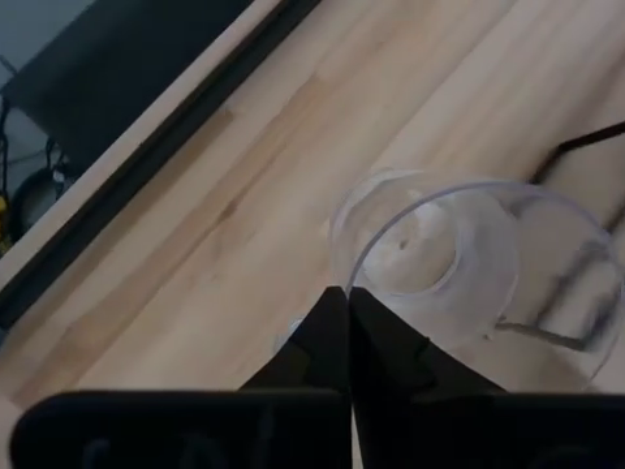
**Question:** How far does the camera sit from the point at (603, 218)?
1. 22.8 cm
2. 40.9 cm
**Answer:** 2

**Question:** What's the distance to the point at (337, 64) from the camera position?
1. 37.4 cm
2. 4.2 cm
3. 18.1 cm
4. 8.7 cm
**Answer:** 1

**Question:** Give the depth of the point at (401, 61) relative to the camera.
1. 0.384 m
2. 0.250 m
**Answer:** 1

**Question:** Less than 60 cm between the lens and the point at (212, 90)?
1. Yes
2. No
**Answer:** 1

